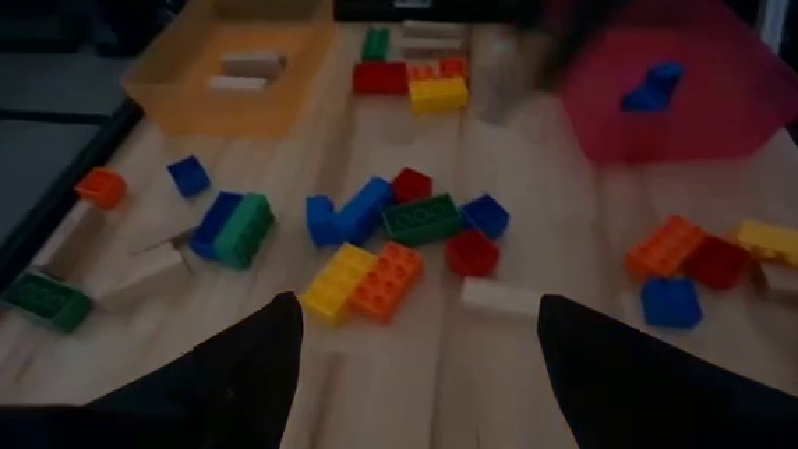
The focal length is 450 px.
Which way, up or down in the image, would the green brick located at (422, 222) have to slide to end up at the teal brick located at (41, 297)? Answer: Down.
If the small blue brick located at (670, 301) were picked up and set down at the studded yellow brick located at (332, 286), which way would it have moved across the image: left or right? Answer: Left.
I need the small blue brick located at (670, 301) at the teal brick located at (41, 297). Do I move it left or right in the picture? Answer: Left.
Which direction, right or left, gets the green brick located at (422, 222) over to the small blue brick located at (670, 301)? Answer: Right.
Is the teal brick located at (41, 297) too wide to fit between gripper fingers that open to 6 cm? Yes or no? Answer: No.
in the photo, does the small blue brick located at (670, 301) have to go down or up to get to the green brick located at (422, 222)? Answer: Up.
